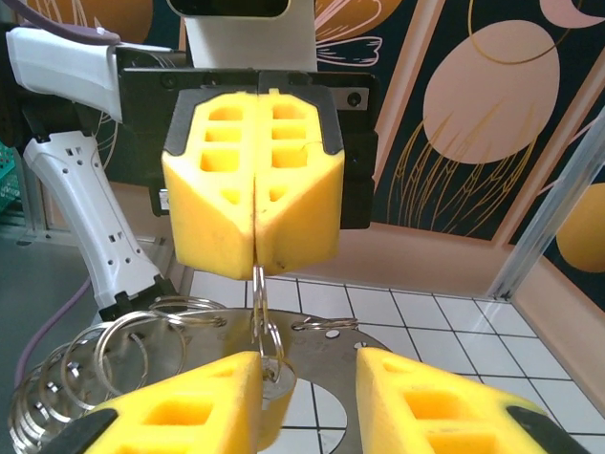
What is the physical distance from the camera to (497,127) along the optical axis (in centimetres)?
71.2

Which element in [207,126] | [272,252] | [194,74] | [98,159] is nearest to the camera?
[272,252]

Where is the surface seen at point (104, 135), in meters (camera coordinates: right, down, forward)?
(-0.337, -0.156, 0.638)

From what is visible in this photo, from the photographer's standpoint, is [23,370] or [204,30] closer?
[204,30]

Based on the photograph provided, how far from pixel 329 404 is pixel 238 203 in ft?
1.66

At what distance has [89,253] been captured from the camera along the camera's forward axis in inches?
16.13

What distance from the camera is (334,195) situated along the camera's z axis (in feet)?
0.35

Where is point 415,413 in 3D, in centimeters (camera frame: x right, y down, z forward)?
(2.1, 3.5, 7.0)

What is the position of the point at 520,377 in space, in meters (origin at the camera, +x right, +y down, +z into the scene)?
(0.385, 0.265, 0.660)

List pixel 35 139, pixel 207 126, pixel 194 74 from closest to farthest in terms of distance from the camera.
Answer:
pixel 207 126
pixel 194 74
pixel 35 139

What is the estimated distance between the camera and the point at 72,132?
1.339 feet

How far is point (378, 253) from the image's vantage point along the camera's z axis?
0.82 metres

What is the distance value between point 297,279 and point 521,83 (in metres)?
0.54

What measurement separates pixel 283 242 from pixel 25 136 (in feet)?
1.38

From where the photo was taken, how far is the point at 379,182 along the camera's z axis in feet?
2.45

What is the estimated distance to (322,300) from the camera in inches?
28.15

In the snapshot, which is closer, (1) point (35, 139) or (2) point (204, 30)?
(2) point (204, 30)

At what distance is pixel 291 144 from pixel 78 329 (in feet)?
1.85

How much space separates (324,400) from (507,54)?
635 mm

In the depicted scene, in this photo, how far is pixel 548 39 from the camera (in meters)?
0.63

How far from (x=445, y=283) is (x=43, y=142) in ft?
2.71

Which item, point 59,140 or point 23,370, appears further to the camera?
point 23,370

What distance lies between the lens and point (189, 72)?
14.1cm
